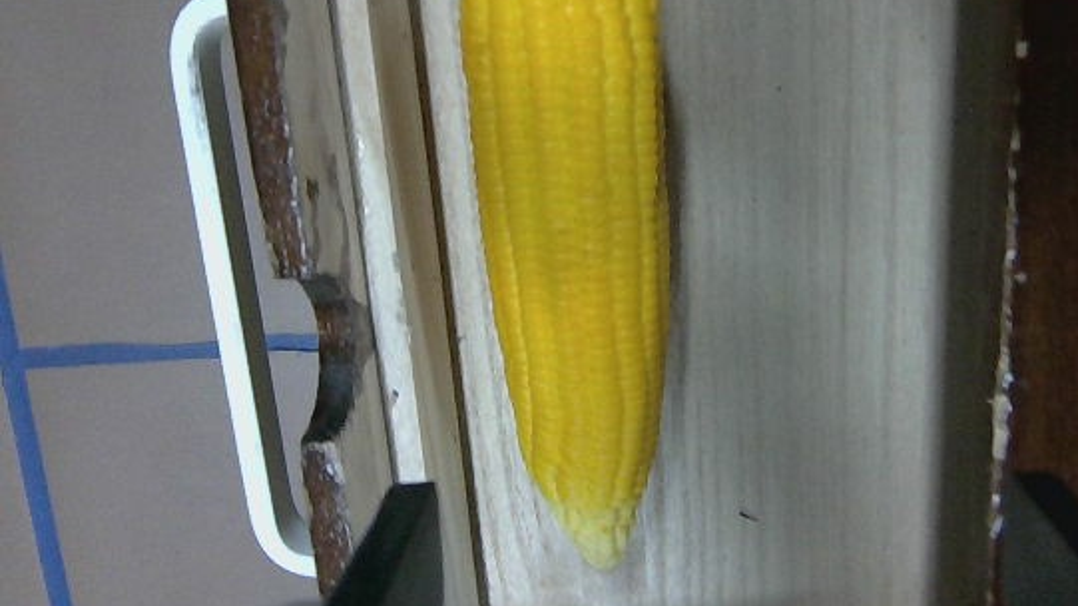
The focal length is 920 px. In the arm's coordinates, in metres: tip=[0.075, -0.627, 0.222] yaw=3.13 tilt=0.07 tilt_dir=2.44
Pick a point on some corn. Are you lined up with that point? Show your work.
Corn: pixel (560, 44)
Spot straight below the gripper: (674, 336)
Gap right in the image ≈ -0.027 m
Gap up in the image ≈ 0.077 m
Image right, in the arm's axes = (cos(yaw), sin(yaw)) = (cos(3.13), sin(3.13)) = (-1.000, 0.012)
Image up, in the arm's axes = (-sin(yaw), cos(yaw)) = (-0.012, -1.000)
Move = gap right * image right + gap up * image up = -0.027 * (-1.000, 0.012) + 0.077 * (-0.012, -1.000) = (0.026, -0.077) m
Goal = tip + move = (0.075, -0.627) + (0.026, -0.077) = (0.101, -0.704) m
Length of the move = sqrt(0.026^2 + (-0.077)^2) = 0.081 m
Lined up (within 0.02 m)? 0.081 >= 0.02, so no
